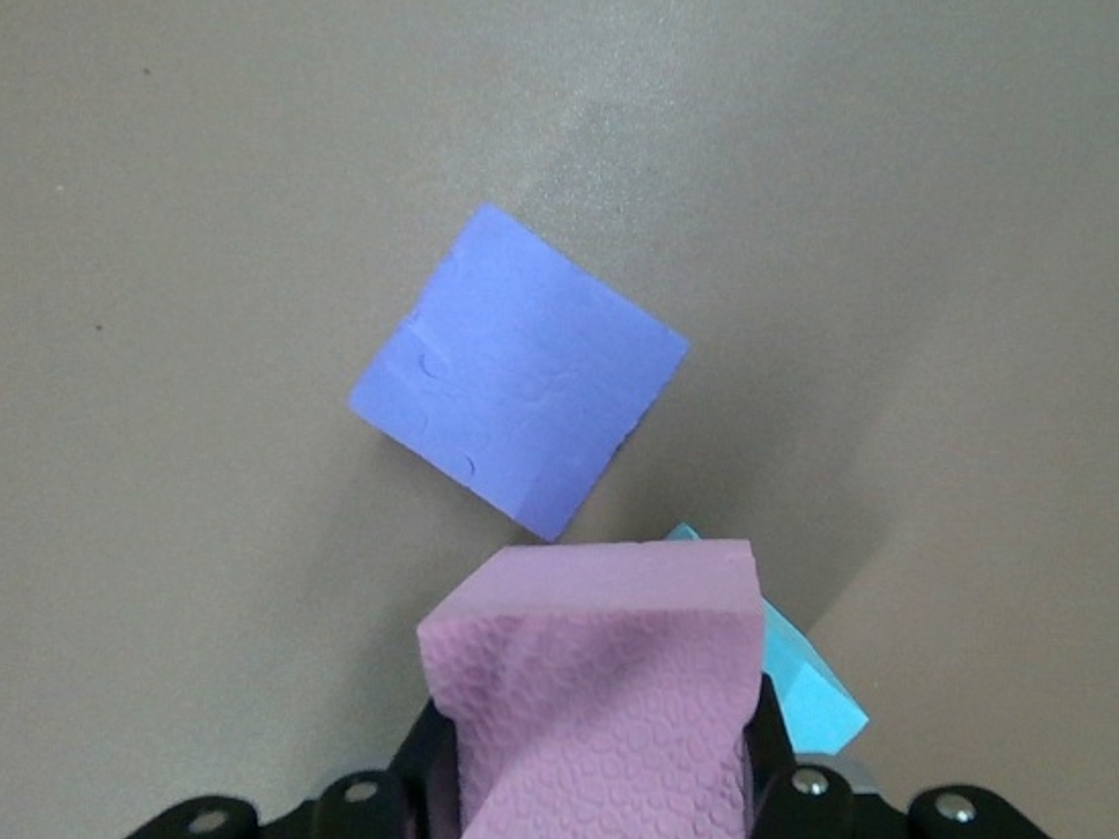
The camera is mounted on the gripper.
Operator: Any idea how far the pink block at <597, 668> is from the light blue block at <823, 715>?
Robot: 9.3 cm
Operator: What would you say the width of the purple block at <519, 372> is?
Robot: 5.7 cm
Operator: Give me the range from the camera to the light blue block at <823, 715>.
Robot: 20.4 cm
Operator: From where this photo was taken, how far away is the pink block at <597, 668>?
Robot: 13.6 cm
